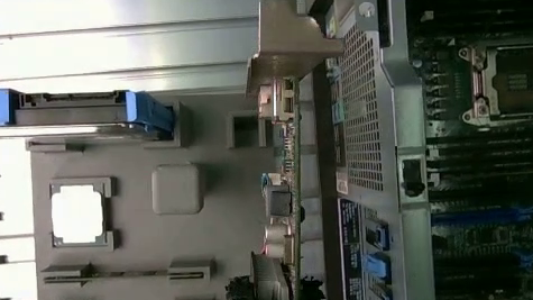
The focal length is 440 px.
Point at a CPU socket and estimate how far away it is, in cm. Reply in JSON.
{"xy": [518, 73], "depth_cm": 38.3}
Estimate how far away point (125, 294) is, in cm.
39.9
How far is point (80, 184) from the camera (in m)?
0.38
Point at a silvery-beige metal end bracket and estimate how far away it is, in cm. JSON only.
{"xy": [294, 45], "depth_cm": 12.7}
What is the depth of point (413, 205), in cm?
23.8
